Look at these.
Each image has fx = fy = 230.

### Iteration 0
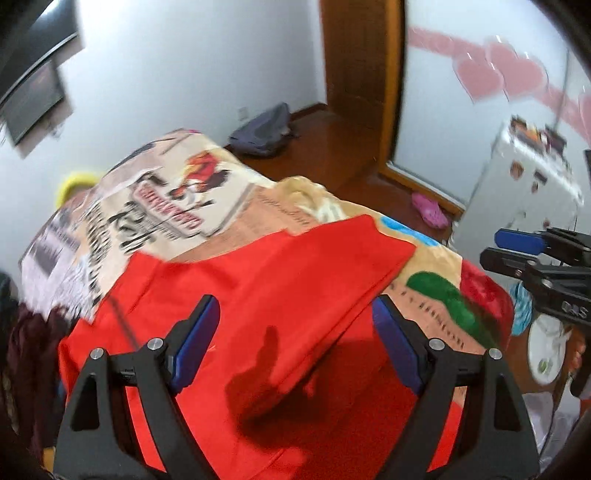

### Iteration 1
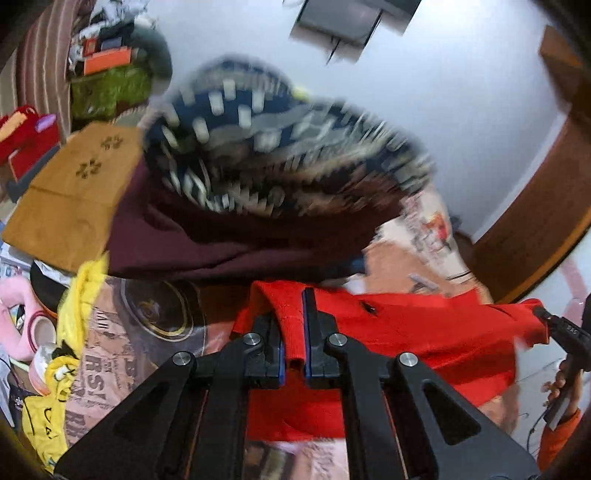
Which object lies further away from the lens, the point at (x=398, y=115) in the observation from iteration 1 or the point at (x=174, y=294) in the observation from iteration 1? That would be the point at (x=398, y=115) in the observation from iteration 1.
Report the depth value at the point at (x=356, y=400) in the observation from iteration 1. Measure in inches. I'd say 1.9 inches.
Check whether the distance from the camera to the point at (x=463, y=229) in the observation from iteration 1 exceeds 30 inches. Yes
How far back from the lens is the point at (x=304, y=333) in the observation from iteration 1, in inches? Close to 3.2 inches.
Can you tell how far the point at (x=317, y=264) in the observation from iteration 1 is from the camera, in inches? I'd say 7.5 inches.
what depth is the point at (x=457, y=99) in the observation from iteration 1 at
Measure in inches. The camera is 38.6 inches from the point at (x=457, y=99) in the observation from iteration 1.
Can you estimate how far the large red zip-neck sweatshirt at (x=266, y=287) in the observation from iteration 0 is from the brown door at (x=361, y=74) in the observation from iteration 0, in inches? About 71.3 inches apart.
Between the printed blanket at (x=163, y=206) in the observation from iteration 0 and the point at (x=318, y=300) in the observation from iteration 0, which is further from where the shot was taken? The printed blanket at (x=163, y=206) in the observation from iteration 0 is farther.
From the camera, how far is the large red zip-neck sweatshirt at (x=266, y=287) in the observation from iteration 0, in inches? Approximately 8.6 inches.
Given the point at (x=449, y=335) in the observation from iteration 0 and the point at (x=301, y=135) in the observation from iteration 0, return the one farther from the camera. Probably the point at (x=301, y=135) in the observation from iteration 0.
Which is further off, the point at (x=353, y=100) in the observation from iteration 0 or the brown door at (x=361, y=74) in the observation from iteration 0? The point at (x=353, y=100) in the observation from iteration 0, it's more distant.
